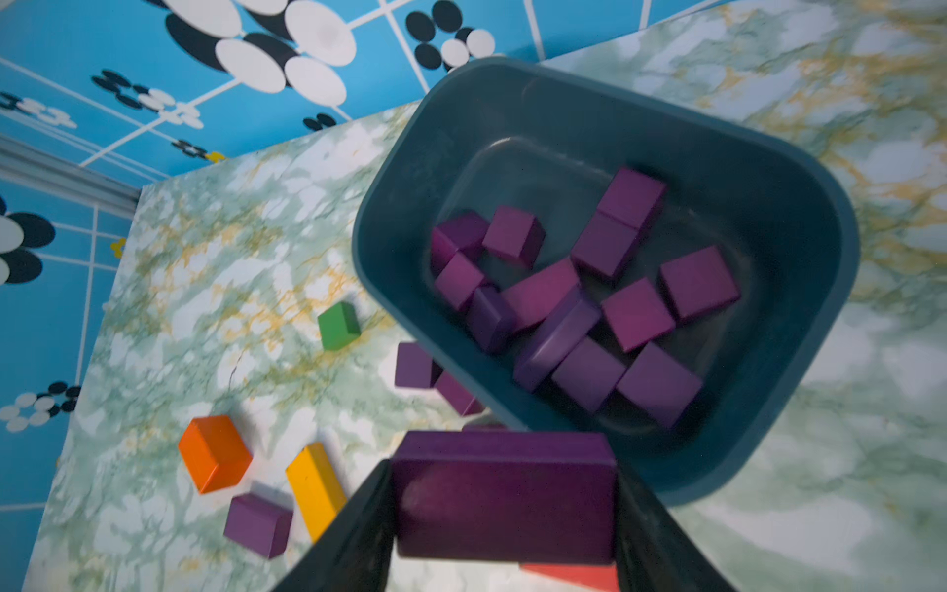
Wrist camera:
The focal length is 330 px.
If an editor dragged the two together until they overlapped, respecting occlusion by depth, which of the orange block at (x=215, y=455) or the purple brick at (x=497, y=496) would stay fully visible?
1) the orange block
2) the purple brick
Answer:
2) the purple brick
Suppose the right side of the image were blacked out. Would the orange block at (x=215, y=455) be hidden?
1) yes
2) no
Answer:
2) no
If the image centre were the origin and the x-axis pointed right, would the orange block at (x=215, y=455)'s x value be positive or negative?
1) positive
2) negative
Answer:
2) negative
